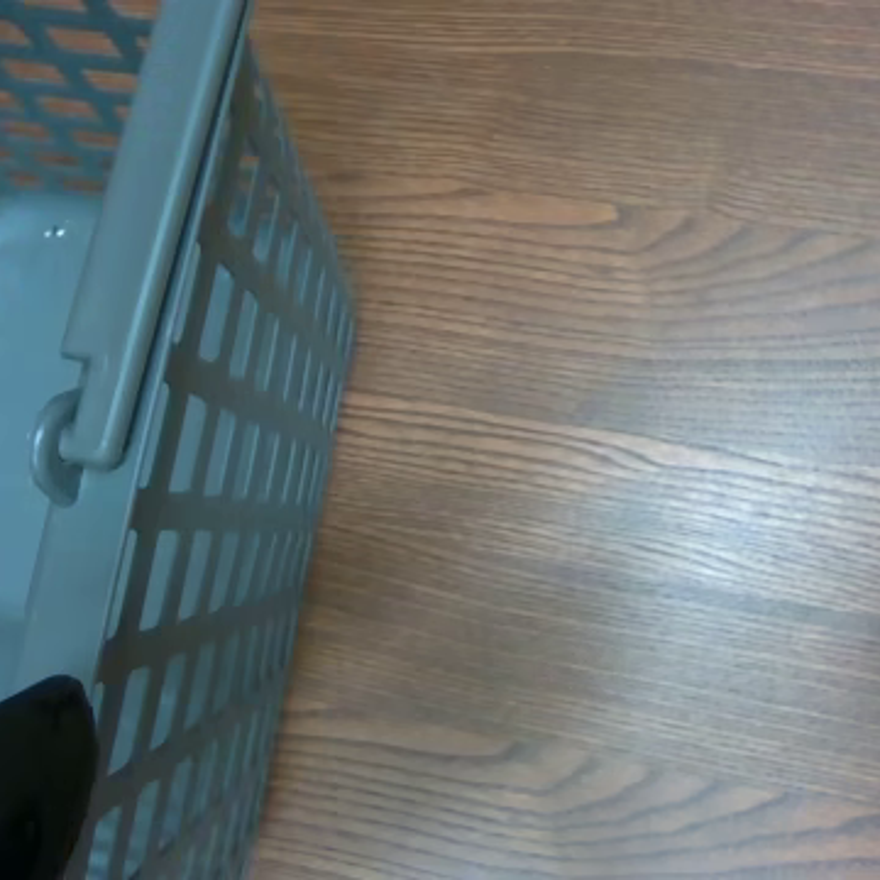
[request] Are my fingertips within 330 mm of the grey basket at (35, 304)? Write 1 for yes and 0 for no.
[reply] 0
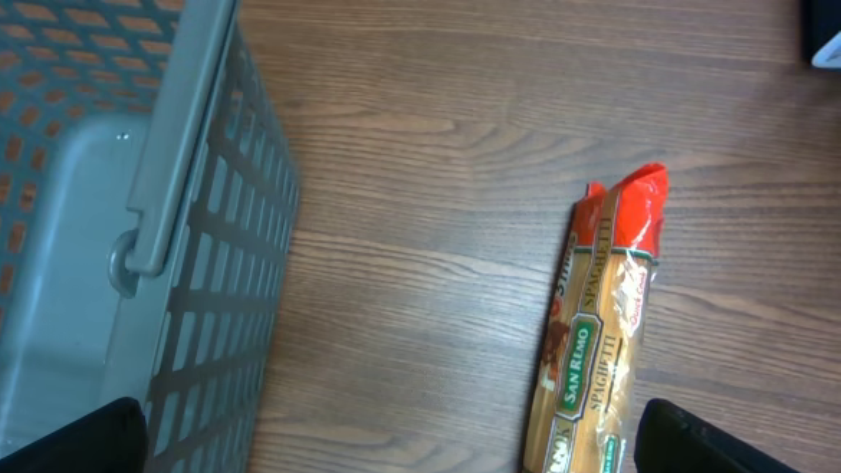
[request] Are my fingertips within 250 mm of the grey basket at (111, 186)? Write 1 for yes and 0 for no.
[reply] 0
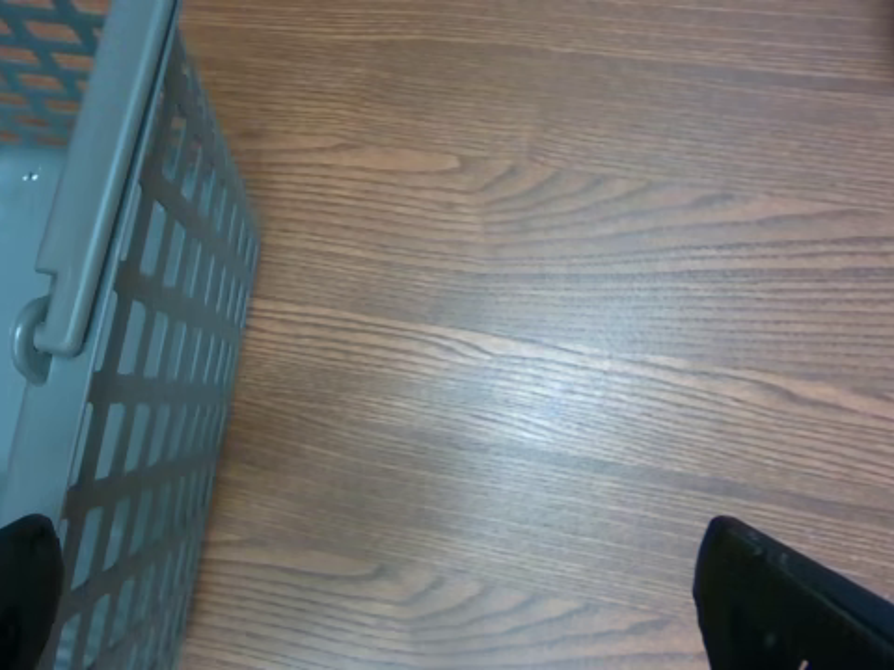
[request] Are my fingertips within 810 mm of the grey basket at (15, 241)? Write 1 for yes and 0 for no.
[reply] 1
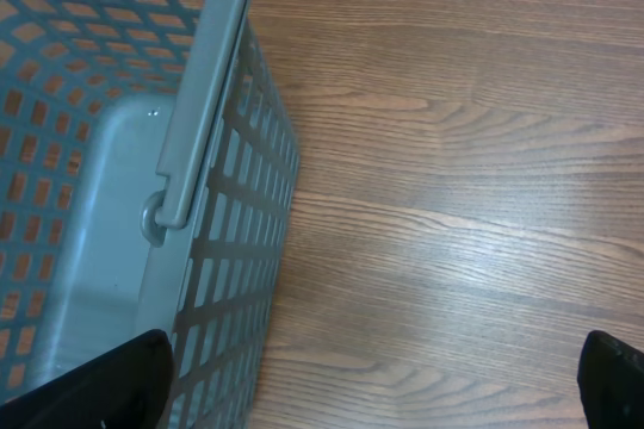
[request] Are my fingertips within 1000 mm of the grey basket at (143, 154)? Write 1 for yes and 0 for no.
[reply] 1
